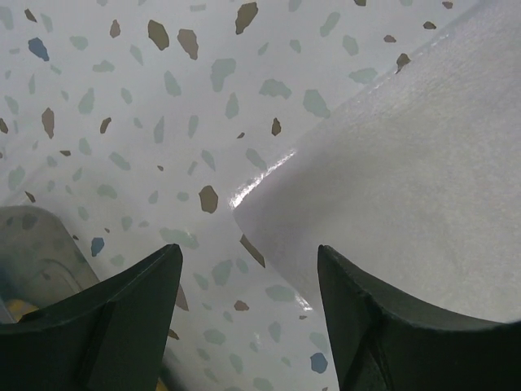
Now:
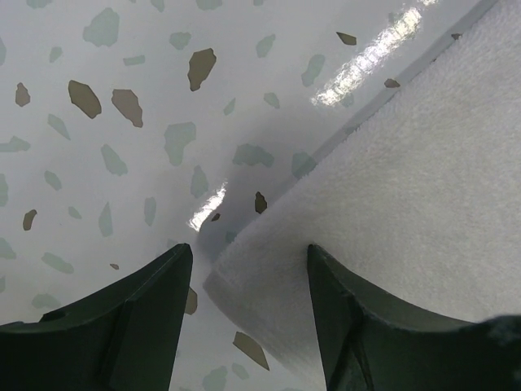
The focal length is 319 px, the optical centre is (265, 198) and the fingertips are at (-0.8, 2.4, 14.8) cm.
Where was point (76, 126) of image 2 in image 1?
[149, 55]
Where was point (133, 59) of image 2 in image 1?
[197, 7]
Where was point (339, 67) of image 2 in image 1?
[350, 23]
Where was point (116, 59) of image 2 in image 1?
[185, 6]
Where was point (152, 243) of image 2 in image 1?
[190, 152]
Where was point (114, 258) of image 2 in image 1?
[161, 161]
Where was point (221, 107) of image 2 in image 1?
[257, 49]
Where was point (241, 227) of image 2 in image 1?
[260, 145]
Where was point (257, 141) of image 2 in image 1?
[280, 77]
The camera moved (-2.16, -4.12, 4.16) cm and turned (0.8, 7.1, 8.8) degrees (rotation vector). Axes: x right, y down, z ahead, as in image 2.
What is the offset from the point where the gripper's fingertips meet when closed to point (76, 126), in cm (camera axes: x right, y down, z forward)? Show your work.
In image 1: (149, 55)
Lens distortion: small
With the camera's turn undone = (149, 55) rotated by (-0.8, -7.1, -8.8) degrees = (81, 76)
Parallax in y = 76 - 126 = -50 px
Pixels from centre = 76 - 198 = -122 px
Depth = (focal length * move down - pixels from centre * move ahead) / parallax = (319 * (-4.12) - (-122) * 4.16) / (-50) = (-1314.28 - (-507.52)) / (-50) = -806.76 / (-50) = 16.1 cm
Right of the camera = (x - centre x) * depth / focal length = (76 - 265) * 16.1 / 319 = -9.5 cm
Down from the camera = (y - centre y) * depth / focal length = (126 - 198) * 16.1 / 319 = -3.6 cm
Offset = (right, down, depth) - fingertips = (-9.5, -3.6, 16.1) - (-0.8, 2.4, 14.8) = (-8.7, -6.0, 1.3) cm
Would the fingertips close on that exact spot? no
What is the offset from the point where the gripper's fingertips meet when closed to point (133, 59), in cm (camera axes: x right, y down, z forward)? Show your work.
In image 1: (197, 7)
Lens distortion: small
With the camera's turn undone = (197, 7) rotated by (-0.8, -7.1, -8.8) degrees = (126, 21)
Parallax in y = 21 - 59 = -38 px
Pixels from centre = 21 - 198 = -177 px
Depth = (focal length * move down - pixels from centre * move ahead) / parallax = (319 * (-4.12) - (-177) * 4.16) / (-38) = (-1314.28 - (-736.32)) / (-38) = -577.96 / (-38) = 15.2 cm
Right of the camera = (x - centre x) * depth / focal length = (133 - 265) * 15.2 / 319 = -6.3 cm
Down from the camera = (y - centre y) * depth / focal length = (59 - 198) * 15.2 / 319 = -6.6 cm
Offset = (right, down, depth) - fingertips = (-6.3, -6.6, 15.2) - (-0.8, 2.4, 14.8) = (-5.5, -9.0, 0.4) cm
Would the fingertips close on that exact spot? no
